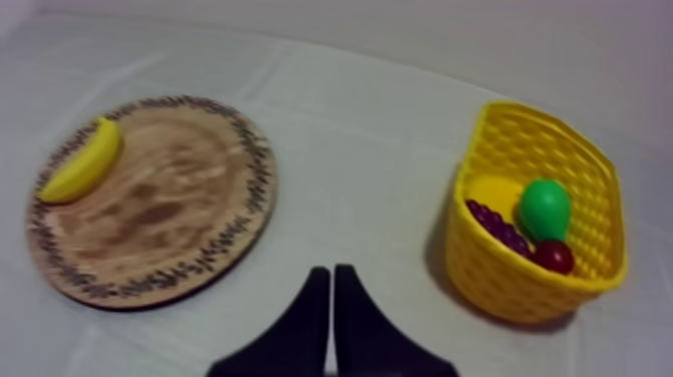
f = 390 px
Relative to the camera, the small red fruit at (554, 255) sits at a depth of 34.6 cm.
The camera's distance to the board at (151, 212) comes out to 36.9 cm.
The depth of the basket at (532, 216) is 38.7 cm.
